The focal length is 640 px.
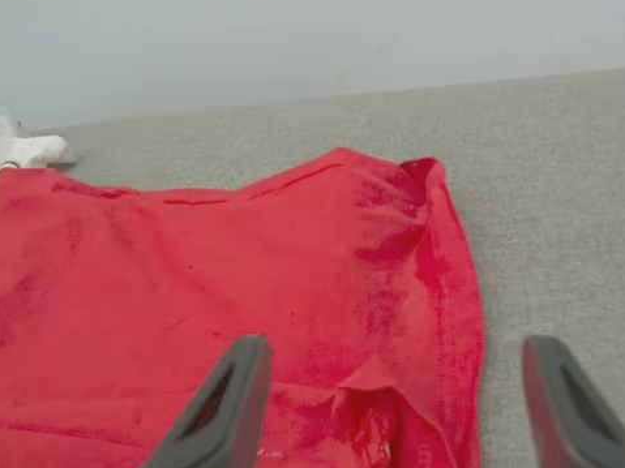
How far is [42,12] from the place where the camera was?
63.9cm

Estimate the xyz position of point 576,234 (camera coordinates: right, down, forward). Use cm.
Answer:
(11.3, -0.1, 26.5)

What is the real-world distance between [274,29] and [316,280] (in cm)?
40.5

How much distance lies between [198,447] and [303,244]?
0.191 m

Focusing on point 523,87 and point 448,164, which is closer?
point 448,164

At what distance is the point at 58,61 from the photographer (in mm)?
662

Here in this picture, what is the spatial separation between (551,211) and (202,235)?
0.161 meters

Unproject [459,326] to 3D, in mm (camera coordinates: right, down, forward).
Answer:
(54, 33, 227)

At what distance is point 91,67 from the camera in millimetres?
659

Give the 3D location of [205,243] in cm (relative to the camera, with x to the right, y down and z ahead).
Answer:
(-4.9, 0.4, 30.4)

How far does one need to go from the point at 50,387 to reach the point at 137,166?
0.607ft

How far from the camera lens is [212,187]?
0.366 m

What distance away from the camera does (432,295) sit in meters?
0.245

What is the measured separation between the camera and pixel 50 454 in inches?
8.74

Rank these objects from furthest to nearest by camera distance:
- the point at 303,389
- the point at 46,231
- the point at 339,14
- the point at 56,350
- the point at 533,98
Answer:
1. the point at 339,14
2. the point at 533,98
3. the point at 46,231
4. the point at 56,350
5. the point at 303,389

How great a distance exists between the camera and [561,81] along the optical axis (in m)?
0.409

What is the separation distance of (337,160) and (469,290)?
9.3cm

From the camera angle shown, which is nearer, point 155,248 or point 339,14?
point 155,248

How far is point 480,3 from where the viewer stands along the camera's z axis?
0.553 m

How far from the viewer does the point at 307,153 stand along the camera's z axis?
37.7 centimetres

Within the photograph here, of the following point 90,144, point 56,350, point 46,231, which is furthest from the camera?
point 90,144

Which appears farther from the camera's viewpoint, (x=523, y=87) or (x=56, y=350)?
(x=523, y=87)

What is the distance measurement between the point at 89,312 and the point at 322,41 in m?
0.388
